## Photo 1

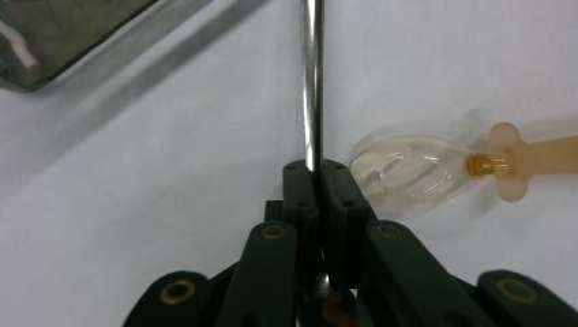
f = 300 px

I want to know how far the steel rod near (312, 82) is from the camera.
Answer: 10.9 centimetres.
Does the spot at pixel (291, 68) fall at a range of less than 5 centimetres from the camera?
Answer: No.
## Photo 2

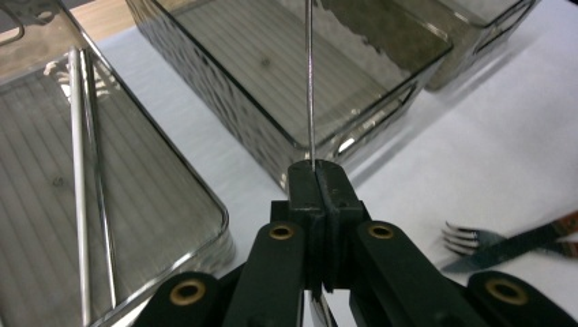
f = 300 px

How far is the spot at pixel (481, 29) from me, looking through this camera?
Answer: 23.0 centimetres.
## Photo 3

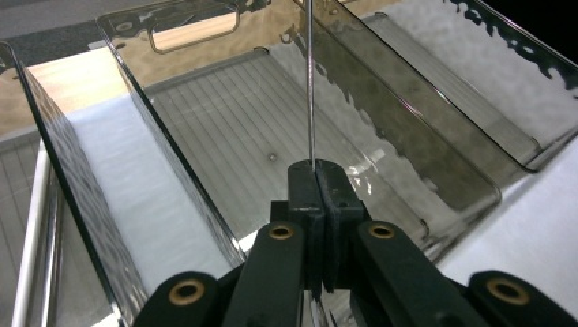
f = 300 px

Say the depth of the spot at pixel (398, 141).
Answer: 22.9 centimetres.
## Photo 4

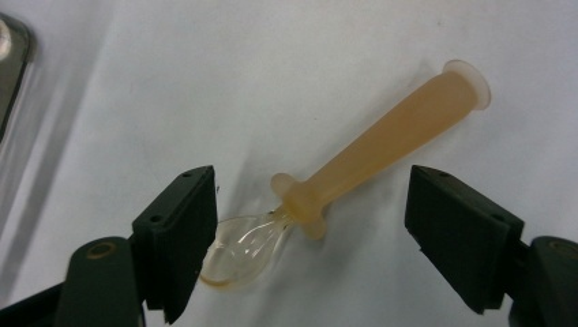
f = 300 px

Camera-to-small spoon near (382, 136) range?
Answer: 10.8 centimetres.
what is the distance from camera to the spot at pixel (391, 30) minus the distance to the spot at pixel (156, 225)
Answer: 5.2 centimetres.
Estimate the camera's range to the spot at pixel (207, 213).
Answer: 8.6 centimetres.
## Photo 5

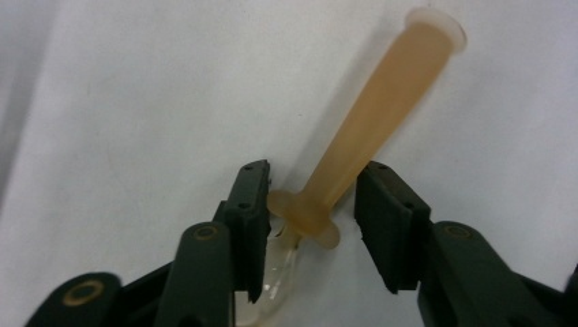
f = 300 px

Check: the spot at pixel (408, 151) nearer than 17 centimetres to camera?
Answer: Yes.
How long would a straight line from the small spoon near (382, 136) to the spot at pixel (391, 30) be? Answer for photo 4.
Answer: 4.3 centimetres.
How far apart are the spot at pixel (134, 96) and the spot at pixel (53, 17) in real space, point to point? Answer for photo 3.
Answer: 143.4 centimetres.
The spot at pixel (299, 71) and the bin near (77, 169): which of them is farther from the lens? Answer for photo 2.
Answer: The spot at pixel (299, 71).
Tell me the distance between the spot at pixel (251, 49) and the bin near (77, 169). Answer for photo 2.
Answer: 19.1 centimetres.
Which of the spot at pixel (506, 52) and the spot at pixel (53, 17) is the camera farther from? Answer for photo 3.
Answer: The spot at pixel (53, 17).
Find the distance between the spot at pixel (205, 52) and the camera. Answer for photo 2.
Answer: 19.6 centimetres.
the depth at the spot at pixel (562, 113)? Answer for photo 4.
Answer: 11.2 centimetres.
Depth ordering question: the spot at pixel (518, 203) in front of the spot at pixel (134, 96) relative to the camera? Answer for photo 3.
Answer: No.
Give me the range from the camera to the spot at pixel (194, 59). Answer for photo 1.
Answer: 11.2 centimetres.
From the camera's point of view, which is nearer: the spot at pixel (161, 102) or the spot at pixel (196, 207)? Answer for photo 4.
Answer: The spot at pixel (196, 207).
